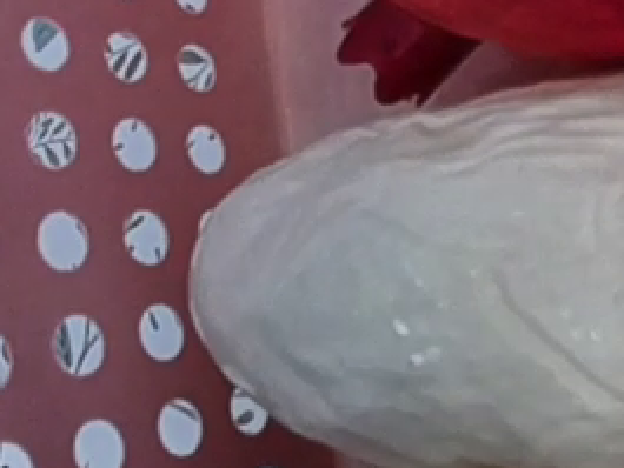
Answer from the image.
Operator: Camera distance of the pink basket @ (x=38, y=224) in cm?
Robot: 11cm
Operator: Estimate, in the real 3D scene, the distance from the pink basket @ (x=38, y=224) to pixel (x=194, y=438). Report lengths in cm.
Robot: 4cm
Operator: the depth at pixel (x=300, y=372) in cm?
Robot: 8cm
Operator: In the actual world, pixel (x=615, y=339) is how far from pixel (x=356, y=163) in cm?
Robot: 3cm
